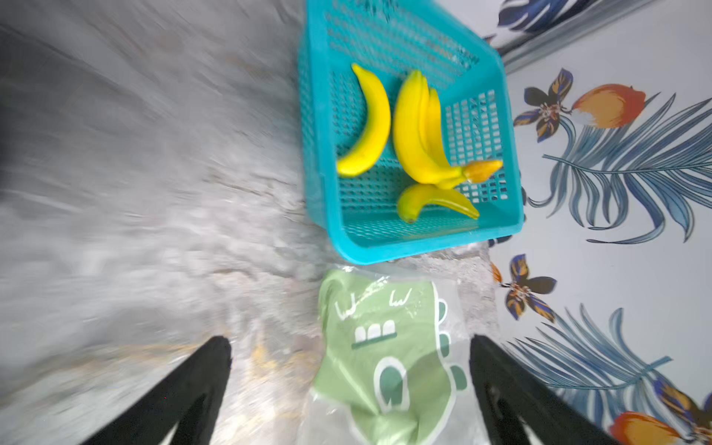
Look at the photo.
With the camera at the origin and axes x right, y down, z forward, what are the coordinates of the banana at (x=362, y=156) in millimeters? 13, -60, 296
